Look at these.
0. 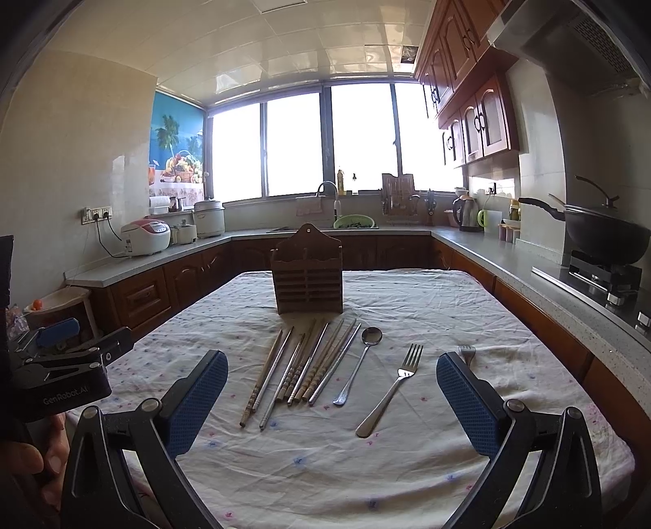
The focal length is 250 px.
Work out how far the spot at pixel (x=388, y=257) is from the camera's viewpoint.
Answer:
Close to 160.7cm.
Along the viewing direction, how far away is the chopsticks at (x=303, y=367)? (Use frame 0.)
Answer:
Maybe 34.5cm.
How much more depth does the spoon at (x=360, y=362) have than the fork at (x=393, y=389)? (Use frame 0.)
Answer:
6.4cm, approximately.
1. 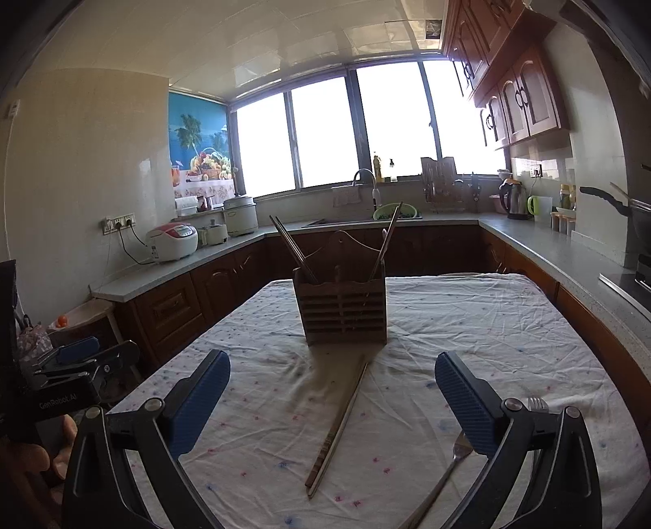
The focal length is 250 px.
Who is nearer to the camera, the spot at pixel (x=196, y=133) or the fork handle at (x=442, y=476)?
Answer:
The fork handle at (x=442, y=476) is nearer.
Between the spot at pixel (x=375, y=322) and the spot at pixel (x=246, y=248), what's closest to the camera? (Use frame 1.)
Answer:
The spot at pixel (x=375, y=322) is closest.
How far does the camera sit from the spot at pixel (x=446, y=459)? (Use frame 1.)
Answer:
That's 18.4cm.
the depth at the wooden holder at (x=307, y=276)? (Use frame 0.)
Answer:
About 51.0cm from the camera.
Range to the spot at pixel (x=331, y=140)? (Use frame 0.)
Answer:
Somewhere near 211.8cm.
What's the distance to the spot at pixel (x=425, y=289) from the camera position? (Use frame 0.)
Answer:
It's roughly 62.2cm from the lens.
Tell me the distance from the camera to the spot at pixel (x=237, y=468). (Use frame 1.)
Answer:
I'd say 20.2cm.
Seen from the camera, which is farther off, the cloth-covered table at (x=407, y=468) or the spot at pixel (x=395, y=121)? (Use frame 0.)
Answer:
It's the spot at pixel (x=395, y=121).
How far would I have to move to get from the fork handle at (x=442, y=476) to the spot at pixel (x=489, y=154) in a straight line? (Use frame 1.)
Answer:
That's roughly 225.6cm.
